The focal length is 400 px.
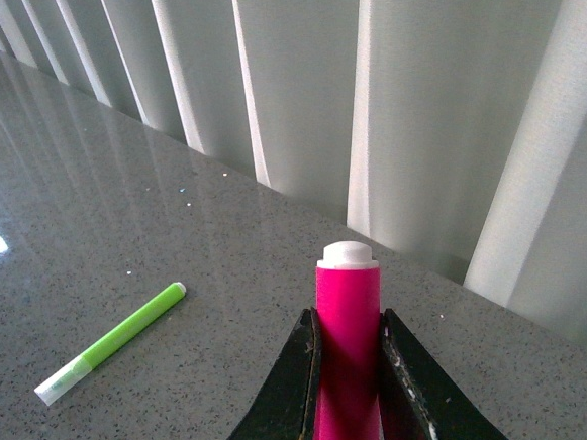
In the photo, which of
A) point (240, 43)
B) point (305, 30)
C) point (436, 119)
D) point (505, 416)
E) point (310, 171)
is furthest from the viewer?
point (310, 171)

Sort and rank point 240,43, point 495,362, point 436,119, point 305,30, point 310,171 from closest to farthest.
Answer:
point 495,362 < point 436,119 < point 305,30 < point 240,43 < point 310,171

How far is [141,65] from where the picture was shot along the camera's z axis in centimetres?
59.6

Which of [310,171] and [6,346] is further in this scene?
[310,171]

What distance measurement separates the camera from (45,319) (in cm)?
35.9

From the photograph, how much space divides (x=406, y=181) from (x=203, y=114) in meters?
0.30

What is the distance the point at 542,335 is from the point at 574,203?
11.7cm

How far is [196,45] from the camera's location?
1.584 feet

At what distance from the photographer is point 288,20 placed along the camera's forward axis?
370 mm

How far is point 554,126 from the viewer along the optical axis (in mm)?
236

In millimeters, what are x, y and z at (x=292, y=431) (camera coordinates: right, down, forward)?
(0, 32, 60)

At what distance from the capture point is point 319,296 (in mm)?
92

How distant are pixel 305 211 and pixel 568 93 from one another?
0.28 meters

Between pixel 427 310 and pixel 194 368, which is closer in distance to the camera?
pixel 194 368

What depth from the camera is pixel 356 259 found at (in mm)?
91

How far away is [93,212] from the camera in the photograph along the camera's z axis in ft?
1.60

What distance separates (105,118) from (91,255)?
385 mm

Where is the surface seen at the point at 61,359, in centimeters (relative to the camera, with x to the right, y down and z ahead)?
(-18.8, 11.4, 32.4)

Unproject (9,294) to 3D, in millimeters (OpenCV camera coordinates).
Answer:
(-272, 71, 387)

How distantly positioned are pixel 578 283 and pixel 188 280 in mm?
334

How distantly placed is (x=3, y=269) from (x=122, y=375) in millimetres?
211

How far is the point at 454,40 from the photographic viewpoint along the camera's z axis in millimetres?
296

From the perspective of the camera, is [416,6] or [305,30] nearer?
[416,6]
